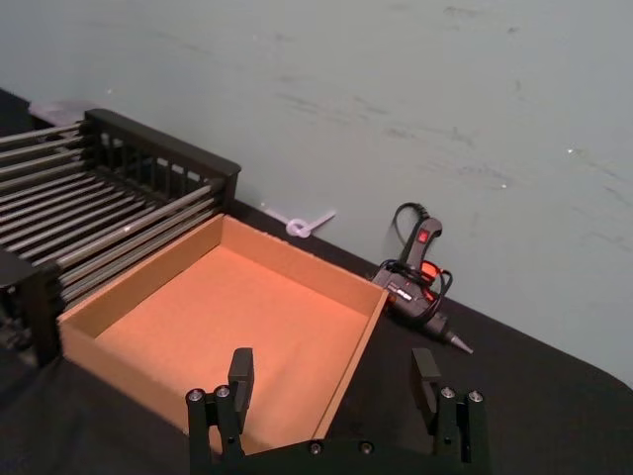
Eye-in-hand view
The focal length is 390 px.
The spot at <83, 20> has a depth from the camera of 542 mm.
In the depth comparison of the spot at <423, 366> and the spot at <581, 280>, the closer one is the spot at <423, 366>.
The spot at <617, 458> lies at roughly 327 mm from the camera.
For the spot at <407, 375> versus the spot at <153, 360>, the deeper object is the spot at <407, 375>.
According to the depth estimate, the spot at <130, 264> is 324 mm from the camera.
